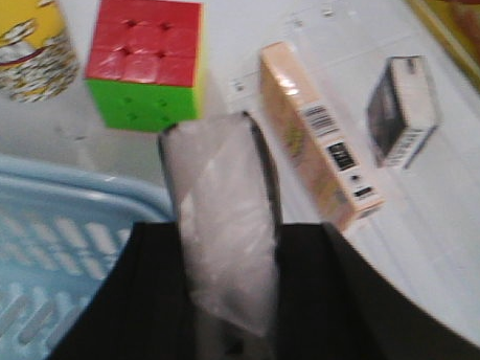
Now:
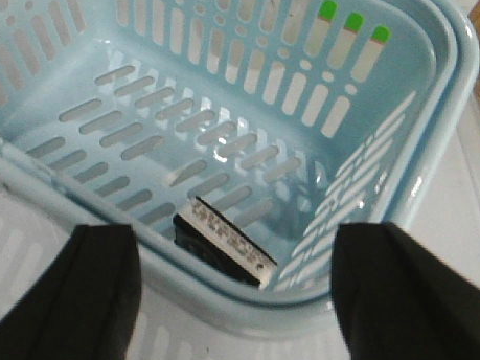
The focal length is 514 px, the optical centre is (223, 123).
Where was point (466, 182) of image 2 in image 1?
hidden
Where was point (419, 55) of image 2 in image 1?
hidden
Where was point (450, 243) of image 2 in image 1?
hidden
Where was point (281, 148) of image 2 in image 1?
hidden
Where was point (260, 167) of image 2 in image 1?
hidden
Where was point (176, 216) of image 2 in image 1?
out of view
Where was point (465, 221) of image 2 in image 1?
hidden
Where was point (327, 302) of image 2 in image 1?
out of view
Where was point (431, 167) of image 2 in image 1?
out of view
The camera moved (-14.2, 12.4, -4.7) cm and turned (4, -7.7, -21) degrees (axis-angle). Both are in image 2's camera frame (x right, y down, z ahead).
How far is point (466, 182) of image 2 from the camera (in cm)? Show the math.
Same point in image 1: hidden, so can't triangulate
Estimated depth ≈ 45.2 cm
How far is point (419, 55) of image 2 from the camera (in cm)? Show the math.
Same point in image 1: hidden, so can't triangulate
Estimated depth ≈ 30.6 cm
